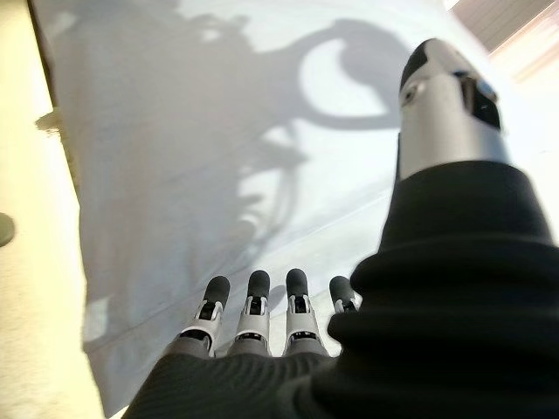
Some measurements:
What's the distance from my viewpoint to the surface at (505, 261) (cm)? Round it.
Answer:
4
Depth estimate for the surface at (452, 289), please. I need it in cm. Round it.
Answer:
5
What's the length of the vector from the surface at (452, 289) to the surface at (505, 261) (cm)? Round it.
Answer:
1
